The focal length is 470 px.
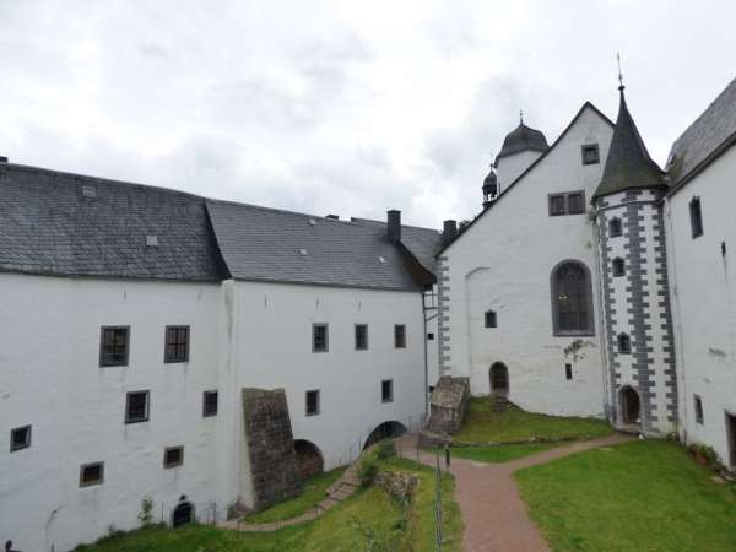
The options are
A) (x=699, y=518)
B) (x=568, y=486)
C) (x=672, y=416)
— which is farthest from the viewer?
(x=672, y=416)

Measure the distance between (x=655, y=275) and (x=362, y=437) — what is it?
13.9m

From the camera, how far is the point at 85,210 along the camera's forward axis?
56.6ft

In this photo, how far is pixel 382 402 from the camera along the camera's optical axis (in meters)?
22.8

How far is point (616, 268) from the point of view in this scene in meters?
16.2

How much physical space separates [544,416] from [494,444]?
345cm

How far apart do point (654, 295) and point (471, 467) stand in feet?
27.1

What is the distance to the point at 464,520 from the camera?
32.6ft

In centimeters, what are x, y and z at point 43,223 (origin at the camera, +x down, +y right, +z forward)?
(-177, -1098, 1586)

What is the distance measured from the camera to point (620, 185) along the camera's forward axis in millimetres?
16109

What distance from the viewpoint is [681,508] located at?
9805 mm

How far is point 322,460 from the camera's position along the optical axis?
65.6 feet

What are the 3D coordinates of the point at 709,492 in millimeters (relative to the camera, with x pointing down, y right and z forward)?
(4900, 7732, 10602)

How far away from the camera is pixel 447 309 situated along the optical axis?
20375 millimetres

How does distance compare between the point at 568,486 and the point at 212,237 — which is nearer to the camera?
the point at 568,486

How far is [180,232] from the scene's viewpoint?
1931 centimetres

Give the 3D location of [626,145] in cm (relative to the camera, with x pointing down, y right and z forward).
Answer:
(-467, 923, 1675)

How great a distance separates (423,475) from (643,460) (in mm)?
6021

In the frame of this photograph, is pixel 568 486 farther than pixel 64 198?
No

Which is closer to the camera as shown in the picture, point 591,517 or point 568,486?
point 591,517

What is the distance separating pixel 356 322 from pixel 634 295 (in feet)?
38.1

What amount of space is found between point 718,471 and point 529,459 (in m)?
4.59

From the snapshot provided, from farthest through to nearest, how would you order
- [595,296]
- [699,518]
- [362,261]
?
[362,261] → [595,296] → [699,518]
